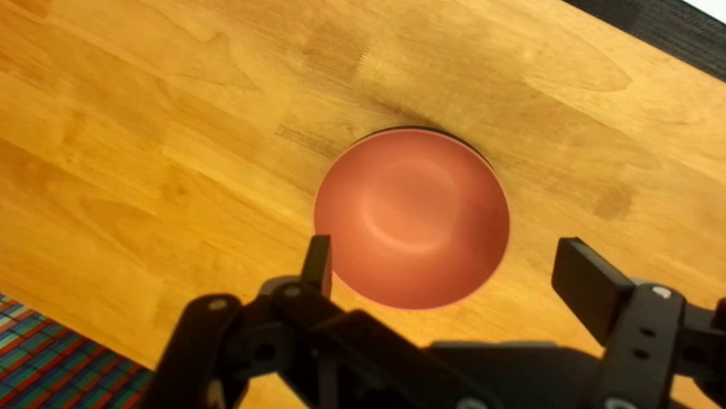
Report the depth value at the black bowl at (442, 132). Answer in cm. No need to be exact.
roughly 41 cm
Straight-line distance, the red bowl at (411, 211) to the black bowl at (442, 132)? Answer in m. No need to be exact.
roughly 0.09 m
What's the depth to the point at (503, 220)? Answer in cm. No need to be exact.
roughly 38 cm
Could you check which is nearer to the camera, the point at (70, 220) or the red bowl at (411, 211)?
the red bowl at (411, 211)
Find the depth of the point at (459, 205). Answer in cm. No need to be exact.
roughly 42 cm
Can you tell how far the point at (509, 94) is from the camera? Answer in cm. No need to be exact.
roughly 39 cm
